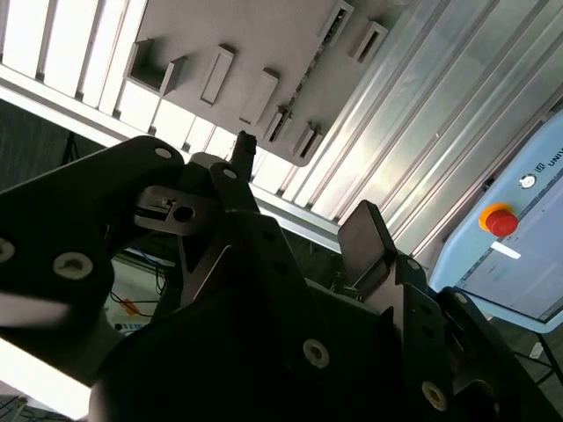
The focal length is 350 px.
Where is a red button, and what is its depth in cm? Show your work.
Location: (501, 221)
Edges: (491, 212), (512, 233)
Apparent size = √((512 - 491)² + (233 - 212)²) = 30 px
Real size ≈ 3.0 cm
Depth = focal length · real size / apparent size = 350 · 3.0 / 30 = 35.0 cm
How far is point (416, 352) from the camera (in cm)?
7.8
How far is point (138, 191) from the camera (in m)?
0.094
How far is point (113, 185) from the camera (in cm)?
8.4
